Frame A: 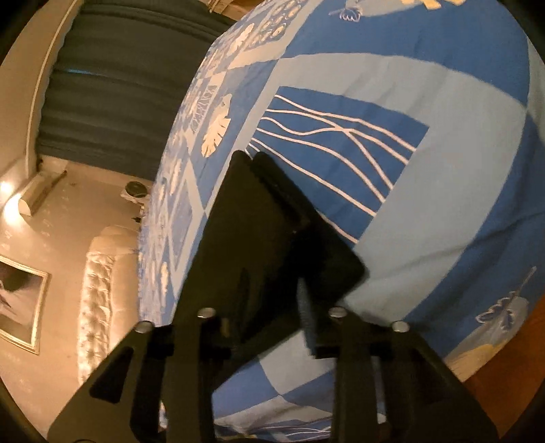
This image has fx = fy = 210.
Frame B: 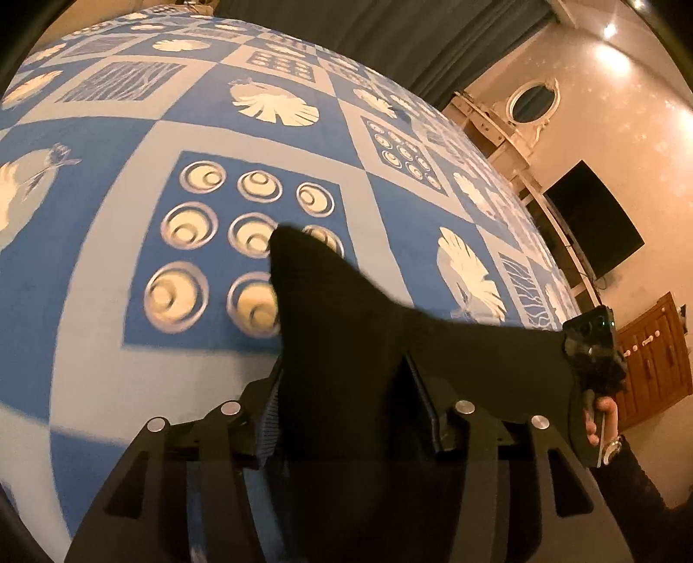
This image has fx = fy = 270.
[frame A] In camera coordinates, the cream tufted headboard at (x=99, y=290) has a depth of 1.214 metres.
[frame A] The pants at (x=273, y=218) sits 0.142 metres from the camera.
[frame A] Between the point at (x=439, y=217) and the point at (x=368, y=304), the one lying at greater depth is the point at (x=368, y=304).
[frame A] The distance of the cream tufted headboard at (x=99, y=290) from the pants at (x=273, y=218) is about 1.889 metres.
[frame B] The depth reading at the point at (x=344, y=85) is 0.502 metres.
